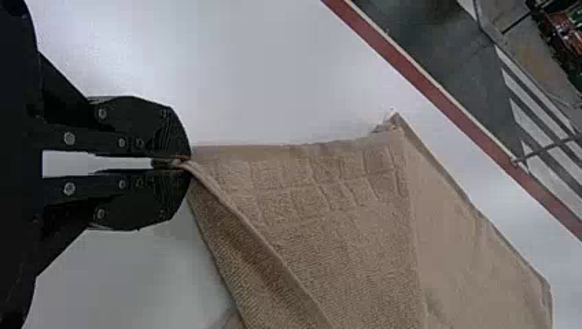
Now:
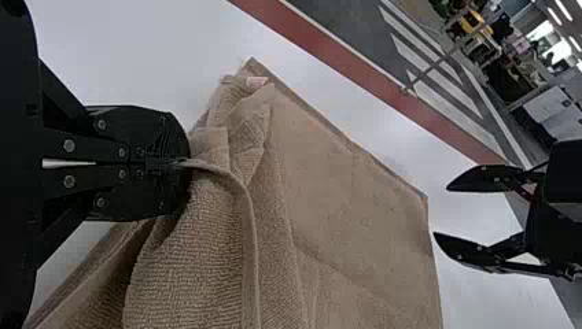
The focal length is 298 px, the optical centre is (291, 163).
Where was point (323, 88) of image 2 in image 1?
[454, 149]
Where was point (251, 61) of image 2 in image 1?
[396, 115]
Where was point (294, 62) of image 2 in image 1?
[431, 120]
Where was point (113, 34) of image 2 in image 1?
[303, 75]
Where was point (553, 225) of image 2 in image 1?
out of view
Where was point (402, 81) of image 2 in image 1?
[514, 152]
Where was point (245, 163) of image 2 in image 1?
[390, 205]
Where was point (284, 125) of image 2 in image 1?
[419, 178]
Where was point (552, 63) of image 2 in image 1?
out of view
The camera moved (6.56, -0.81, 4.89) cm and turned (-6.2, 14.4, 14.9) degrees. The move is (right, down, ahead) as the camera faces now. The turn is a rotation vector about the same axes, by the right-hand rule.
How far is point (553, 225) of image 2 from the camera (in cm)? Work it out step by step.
Match in image 1: out of view, so can't triangulate
Depth by eye ≈ 27.9 cm
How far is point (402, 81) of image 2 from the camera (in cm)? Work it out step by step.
Match in image 1: (514, 152)
Lens distortion: small
Corrected for the turn = (514, 152) rotated by (6.2, -14.4, -14.9) degrees = (405, 82)
Shift in x = 405 - 402 = 3 px, too small to triangulate
Depth by eye ≈ 348.7 cm
